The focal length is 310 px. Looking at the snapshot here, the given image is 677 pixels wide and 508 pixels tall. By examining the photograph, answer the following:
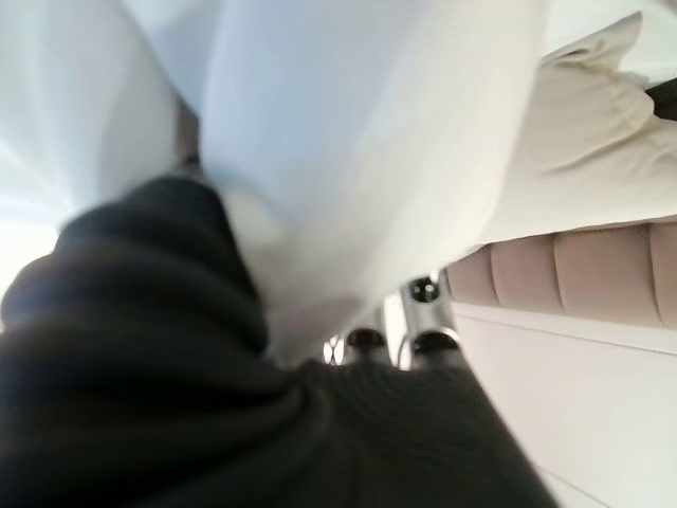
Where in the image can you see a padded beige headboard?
(592, 276)

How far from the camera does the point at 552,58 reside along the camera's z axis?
0.399m

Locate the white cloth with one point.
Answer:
(350, 159)

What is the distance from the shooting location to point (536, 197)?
1.792 feet
